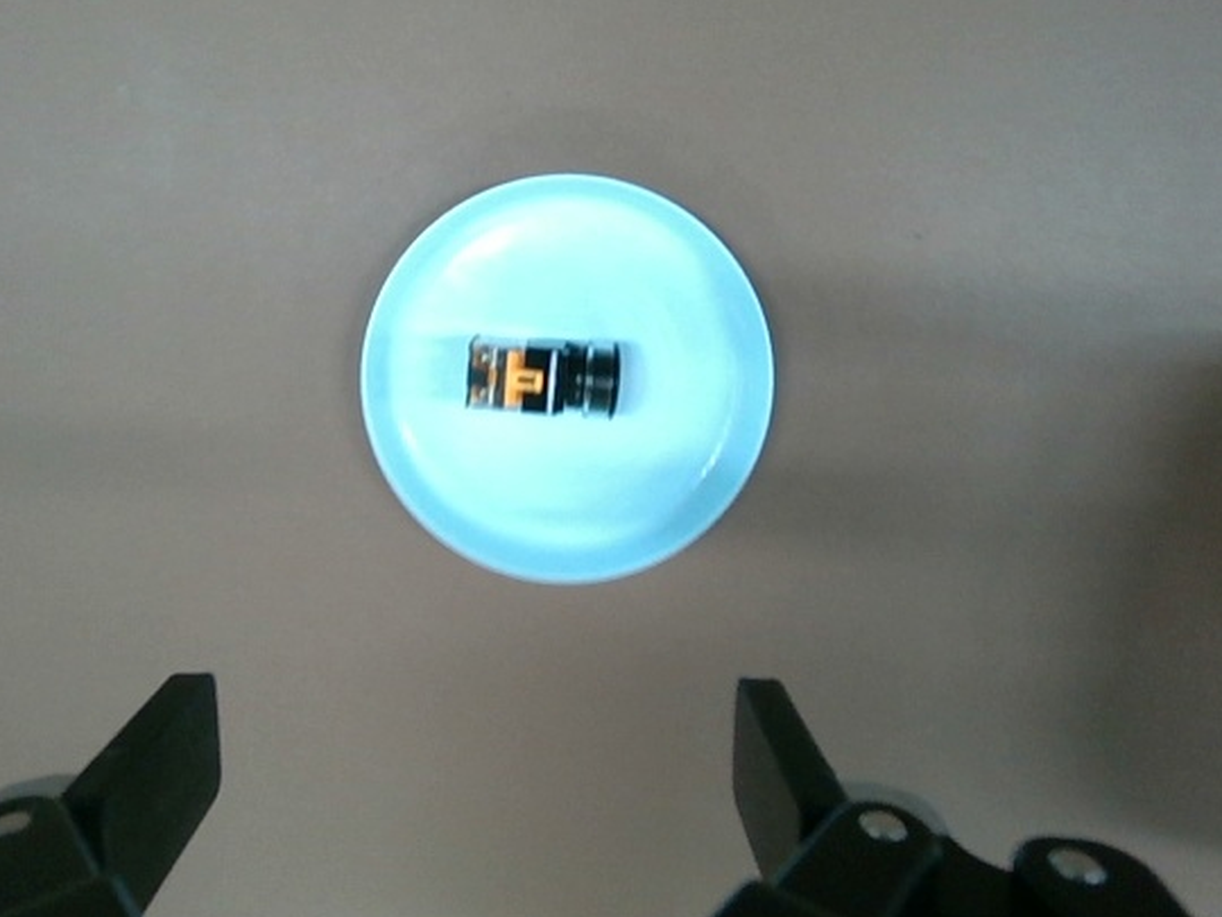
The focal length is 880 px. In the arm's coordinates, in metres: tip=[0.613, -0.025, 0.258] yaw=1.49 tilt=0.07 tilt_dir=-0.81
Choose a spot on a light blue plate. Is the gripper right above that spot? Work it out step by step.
Light blue plate: pixel (566, 496)
Spot straight below the gripper: (535, 451)
Error right in the picture ≈ 0.015 m
Error up in the picture ≈ -0.022 m
Picture right, in the arm's axes = (cos(yaw), sin(yaw)) = (cos(1.49), sin(1.49)) = (0.081, 0.997)
Picture up, in the arm's axes = (-sin(yaw), cos(yaw)) = (-0.997, 0.081)
Move = error right * picture right + error up * picture up = 0.015 * (0.081, 0.997) + (-0.022) * (-0.997, 0.081) = (0.023, 0.013) m
Goal = tip + move = (0.613, -0.025) + (0.023, 0.013) = (0.636, -0.012) m
Distance to move = sqrt(0.023^2 + 0.013^2) = 0.026 m
Lined up (within 0.02 m)? 0.026 >= 0.02, so no
